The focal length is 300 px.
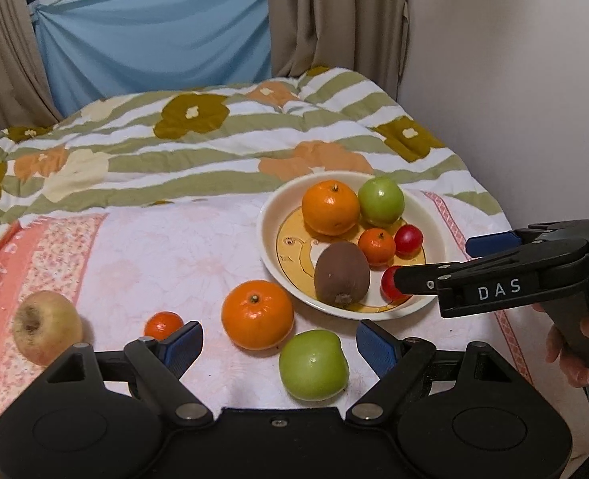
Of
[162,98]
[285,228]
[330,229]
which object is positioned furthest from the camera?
[162,98]

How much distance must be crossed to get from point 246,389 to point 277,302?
0.249 ft

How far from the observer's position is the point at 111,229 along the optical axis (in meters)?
0.327

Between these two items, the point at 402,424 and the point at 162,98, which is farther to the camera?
the point at 162,98

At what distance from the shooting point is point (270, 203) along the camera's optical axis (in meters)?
0.314

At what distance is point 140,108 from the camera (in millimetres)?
909

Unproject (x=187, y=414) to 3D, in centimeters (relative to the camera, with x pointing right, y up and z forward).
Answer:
(-2.5, -4.0, 5.7)

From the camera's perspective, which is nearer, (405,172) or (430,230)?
(430,230)

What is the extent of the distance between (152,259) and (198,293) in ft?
0.240

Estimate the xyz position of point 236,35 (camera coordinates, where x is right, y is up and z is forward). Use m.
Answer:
(-0.261, 0.980, 1.164)

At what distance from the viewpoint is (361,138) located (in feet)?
2.603

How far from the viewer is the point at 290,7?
3.063 feet

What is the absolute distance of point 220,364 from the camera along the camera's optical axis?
8.96 inches

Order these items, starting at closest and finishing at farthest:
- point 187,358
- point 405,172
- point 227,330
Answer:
point 187,358
point 227,330
point 405,172

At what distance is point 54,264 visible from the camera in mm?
285

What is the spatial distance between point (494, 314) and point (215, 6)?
150.4 centimetres

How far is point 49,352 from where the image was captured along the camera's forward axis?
17.2 centimetres

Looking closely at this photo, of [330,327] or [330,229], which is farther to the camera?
[330,229]

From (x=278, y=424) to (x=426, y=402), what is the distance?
36mm

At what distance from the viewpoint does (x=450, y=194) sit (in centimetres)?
64.4

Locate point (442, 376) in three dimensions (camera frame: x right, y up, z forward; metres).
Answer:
(0.054, -0.048, 0.089)

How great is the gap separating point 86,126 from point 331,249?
1.172 m

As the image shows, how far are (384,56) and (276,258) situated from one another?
135.7 cm
